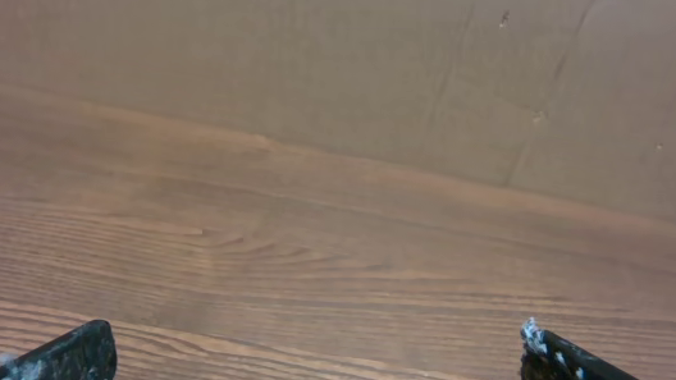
further back: point (179, 100) or point (49, 160): point (179, 100)
deeper object, point (201, 49) vs point (161, 275): point (201, 49)
distant one of point (104, 110), point (289, 292): point (104, 110)
